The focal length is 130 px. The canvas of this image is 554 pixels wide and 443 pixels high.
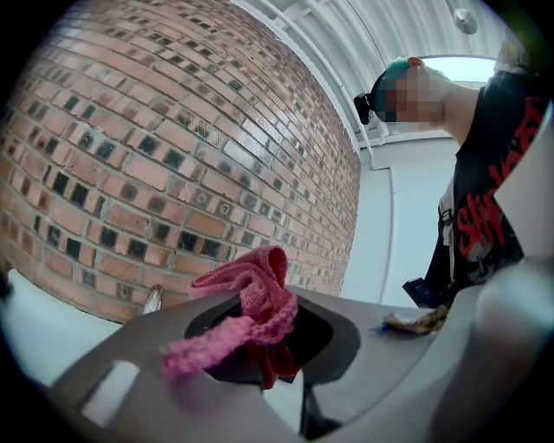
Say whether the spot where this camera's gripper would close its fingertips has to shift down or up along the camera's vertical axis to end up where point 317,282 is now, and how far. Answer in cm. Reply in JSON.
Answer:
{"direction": "down", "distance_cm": 36.3}

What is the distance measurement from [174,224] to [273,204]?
13.15 inches

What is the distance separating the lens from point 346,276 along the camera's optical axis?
1139 mm

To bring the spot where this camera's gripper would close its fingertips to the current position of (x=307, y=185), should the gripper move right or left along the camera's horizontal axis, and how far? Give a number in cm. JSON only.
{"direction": "right", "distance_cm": 13.7}

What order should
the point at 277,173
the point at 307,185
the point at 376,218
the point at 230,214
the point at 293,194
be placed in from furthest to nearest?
the point at 376,218, the point at 307,185, the point at 293,194, the point at 277,173, the point at 230,214

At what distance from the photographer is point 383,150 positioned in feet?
4.16

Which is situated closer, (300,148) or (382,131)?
(300,148)

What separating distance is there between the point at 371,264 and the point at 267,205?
1.15m

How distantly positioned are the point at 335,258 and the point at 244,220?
2.705 feet

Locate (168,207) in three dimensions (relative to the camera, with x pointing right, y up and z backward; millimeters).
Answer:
(-276, 28, -266)

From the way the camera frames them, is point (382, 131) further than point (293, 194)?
Yes

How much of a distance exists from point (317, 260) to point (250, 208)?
21.33 inches

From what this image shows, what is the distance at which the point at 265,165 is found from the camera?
1.517ft

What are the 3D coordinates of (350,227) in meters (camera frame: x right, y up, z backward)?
(0.673, -0.081, -1.149)

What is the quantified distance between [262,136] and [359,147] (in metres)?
1.66

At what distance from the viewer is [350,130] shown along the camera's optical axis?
1.20 m

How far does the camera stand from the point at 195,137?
0.29m

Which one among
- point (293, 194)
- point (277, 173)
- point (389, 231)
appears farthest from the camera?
point (389, 231)

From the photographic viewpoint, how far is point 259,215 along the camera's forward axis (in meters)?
0.46

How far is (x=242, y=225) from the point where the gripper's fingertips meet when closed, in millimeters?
332

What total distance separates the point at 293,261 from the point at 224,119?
635 millimetres

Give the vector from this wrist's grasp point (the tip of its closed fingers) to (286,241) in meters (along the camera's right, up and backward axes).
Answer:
(0.021, -0.048, -0.448)

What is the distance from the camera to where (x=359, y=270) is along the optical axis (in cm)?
107.7

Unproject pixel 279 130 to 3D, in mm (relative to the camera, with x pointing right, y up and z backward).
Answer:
(-1, 382, -498)

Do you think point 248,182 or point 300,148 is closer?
point 248,182

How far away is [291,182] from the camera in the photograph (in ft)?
1.85

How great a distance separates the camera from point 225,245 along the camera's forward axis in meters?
0.38
